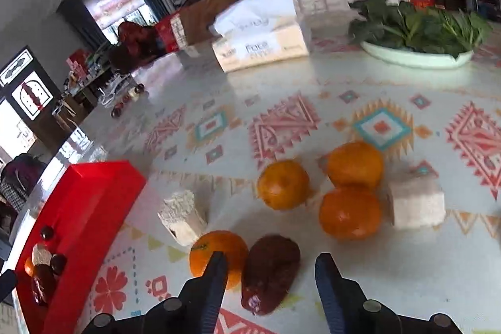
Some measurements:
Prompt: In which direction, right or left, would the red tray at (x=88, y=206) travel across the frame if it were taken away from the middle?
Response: left

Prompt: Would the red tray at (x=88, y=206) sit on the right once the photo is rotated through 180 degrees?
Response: yes

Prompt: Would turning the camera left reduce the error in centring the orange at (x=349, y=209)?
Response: no

